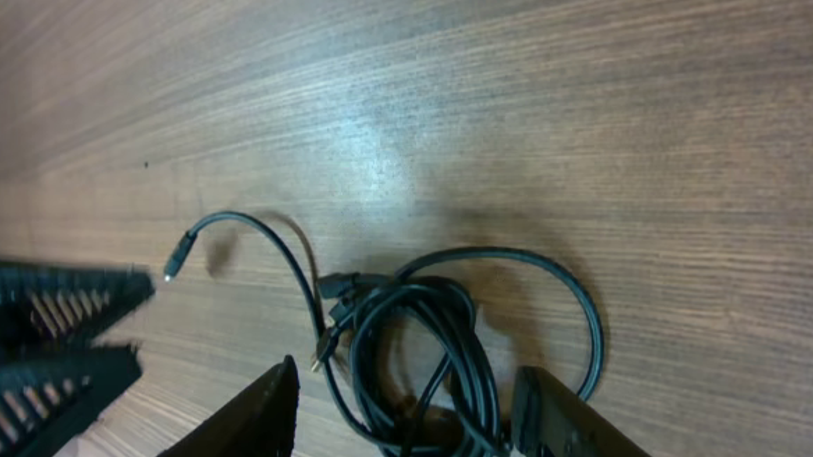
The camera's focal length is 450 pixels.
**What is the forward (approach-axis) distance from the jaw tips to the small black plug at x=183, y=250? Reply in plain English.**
Only counting the approach direction, the small black plug at x=183, y=250 is forward of the fingertip plane by 265 millimeters.

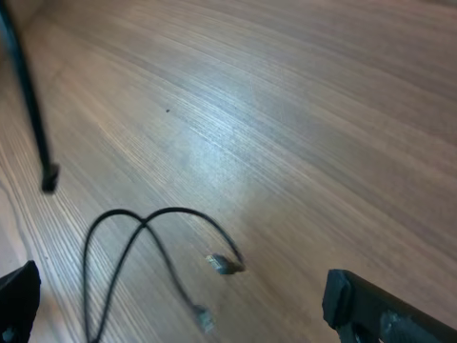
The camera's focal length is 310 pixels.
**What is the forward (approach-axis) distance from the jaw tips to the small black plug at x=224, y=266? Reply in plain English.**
Only counting the approach direction, the small black plug at x=224, y=266 is forward of the fingertip plane by 218 millimeters.

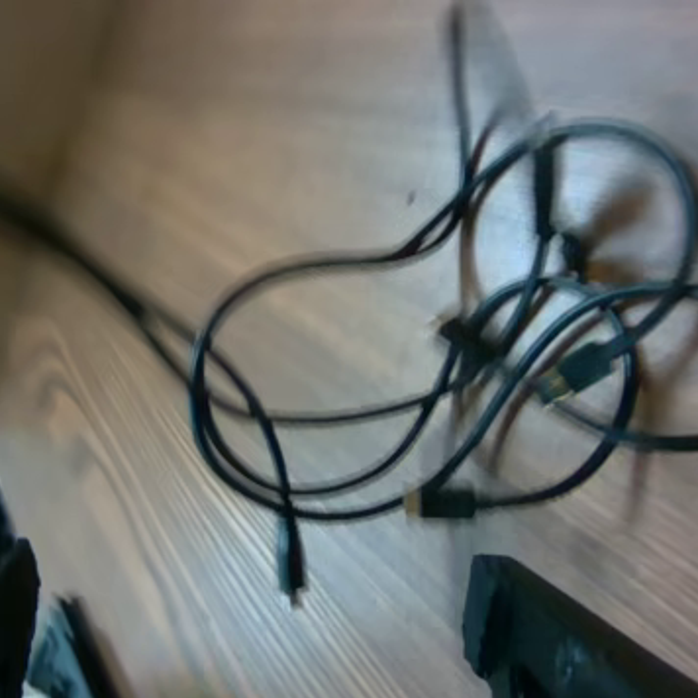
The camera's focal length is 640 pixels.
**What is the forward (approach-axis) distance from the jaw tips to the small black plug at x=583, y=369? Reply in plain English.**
Only counting the approach direction, the small black plug at x=583, y=369 is forward of the fingertip plane by 179 millimeters.

